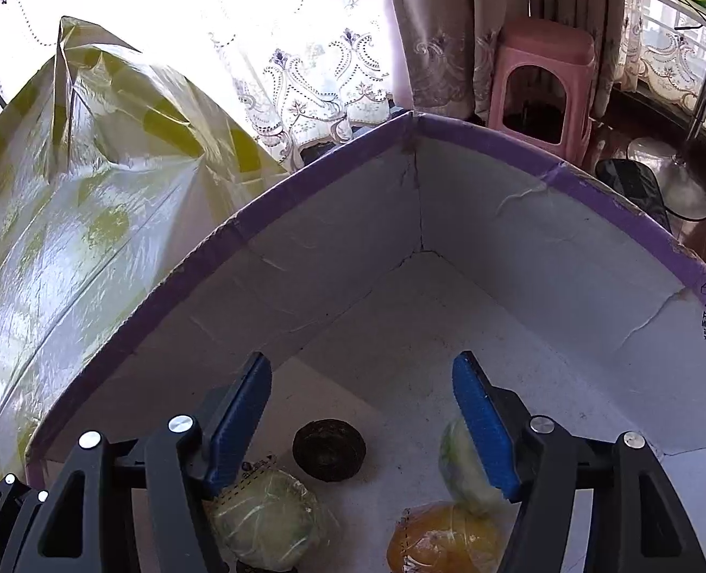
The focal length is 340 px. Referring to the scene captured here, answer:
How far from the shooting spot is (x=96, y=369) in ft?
0.402

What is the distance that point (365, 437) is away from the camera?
18.9 cm

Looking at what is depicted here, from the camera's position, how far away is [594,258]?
124 millimetres

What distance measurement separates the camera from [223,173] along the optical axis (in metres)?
0.188

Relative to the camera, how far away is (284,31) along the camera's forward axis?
0.662 m

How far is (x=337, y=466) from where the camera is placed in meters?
0.169

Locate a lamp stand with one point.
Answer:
(686, 176)

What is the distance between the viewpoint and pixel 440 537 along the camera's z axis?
0.129 m

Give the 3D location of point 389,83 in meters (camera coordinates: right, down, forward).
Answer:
(0.112, -0.637, 0.907)

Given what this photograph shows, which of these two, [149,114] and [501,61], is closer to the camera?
[149,114]

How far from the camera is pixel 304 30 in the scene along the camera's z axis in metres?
0.679

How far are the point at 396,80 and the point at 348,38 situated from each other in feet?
0.693

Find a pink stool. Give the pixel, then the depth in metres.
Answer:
[545, 78], 0.968 metres

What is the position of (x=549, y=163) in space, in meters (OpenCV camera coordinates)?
(0.082, -0.051, 0.116)

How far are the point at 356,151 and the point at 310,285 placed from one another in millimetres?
81

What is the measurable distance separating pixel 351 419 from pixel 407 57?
94.8cm

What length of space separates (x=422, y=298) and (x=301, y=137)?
906 millimetres

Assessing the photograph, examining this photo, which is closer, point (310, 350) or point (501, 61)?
point (310, 350)

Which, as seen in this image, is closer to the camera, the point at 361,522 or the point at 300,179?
the point at 300,179
